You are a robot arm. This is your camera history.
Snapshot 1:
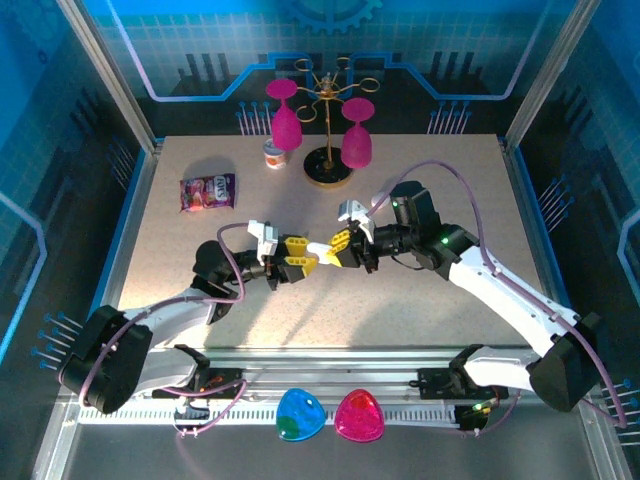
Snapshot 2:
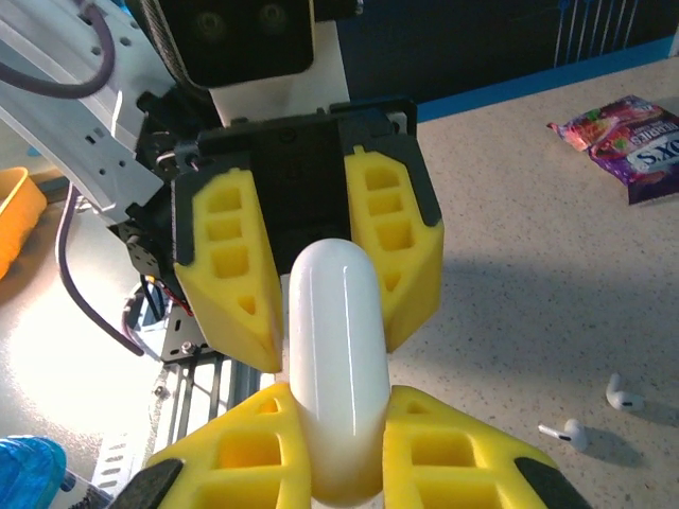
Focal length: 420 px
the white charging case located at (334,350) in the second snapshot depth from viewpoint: 3.3 inches
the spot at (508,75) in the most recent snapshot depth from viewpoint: 26.7 inches
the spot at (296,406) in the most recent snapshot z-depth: 3.2 inches
